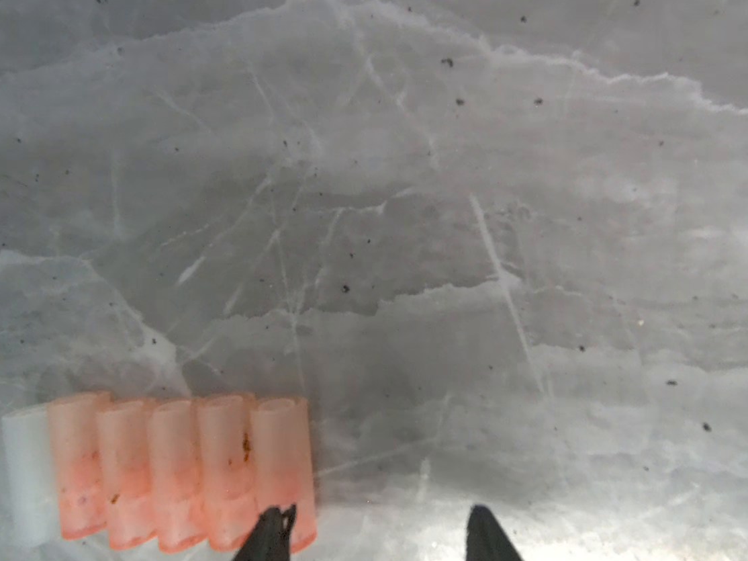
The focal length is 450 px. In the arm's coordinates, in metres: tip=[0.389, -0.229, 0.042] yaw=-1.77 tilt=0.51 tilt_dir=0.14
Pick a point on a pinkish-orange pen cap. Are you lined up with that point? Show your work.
Pinkish-orange pen cap: pixel (70, 414)
Going straight down, the gripper lands at: (393, 479)
Error right in the image ≈ -0.089 m
Error up in the image ≈ 0.016 m
Image right, in the arm's axes = (cos(yaw), sin(yaw)) = (cos(-1.77), sin(-1.77)) = (-0.198, -0.980)
Image up, in the arm's axes = (-sin(yaw), cos(yaw)) = (0.980, -0.198)
Move = error right × image right + error up × image up = -0.089 × (-0.198, -0.980) + 0.016 × (0.980, -0.198) = (0.033, 0.084) m
New position = tip + move = (0.389, -0.229) + (0.033, 0.084) = (0.422, -0.145) m
Length of the move = √(0.033² + 0.084²) = 0.090 m
Lined up (within 0.02 m)? 0.090 ≥ 0.02, so no
